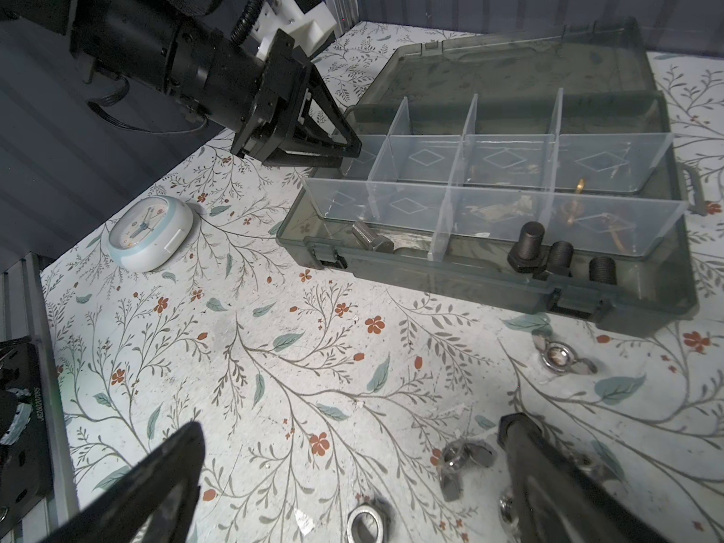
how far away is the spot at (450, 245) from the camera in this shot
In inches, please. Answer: The camera is 11.3 in from the spot at (450, 245).
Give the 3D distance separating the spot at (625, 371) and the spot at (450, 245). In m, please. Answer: About 0.149 m, straight-line.
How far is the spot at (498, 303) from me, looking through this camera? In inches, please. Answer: 9.3 in from the camera.
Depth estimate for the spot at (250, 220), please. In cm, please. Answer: Maybe 38.5 cm.
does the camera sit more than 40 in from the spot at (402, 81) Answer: No
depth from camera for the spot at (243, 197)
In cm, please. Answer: The depth is 41.3 cm.
